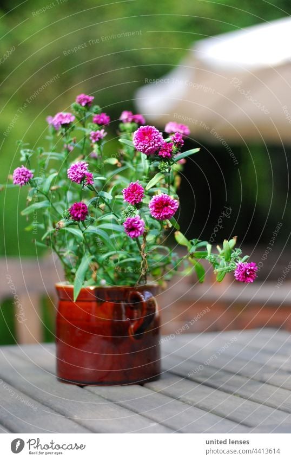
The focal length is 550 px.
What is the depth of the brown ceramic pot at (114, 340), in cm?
95.9
